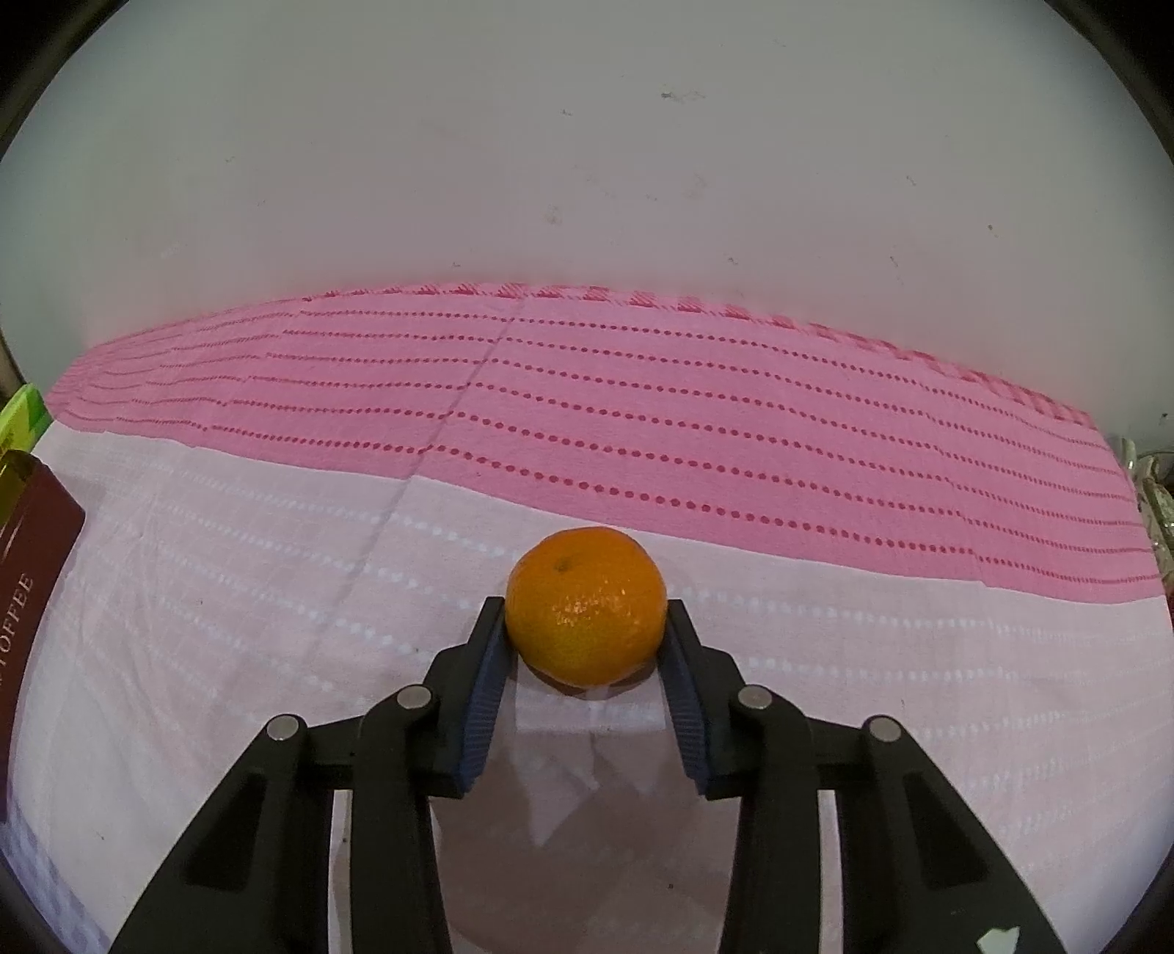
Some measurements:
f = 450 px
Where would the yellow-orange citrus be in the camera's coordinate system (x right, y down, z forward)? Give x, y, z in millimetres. (0, 22, 96)
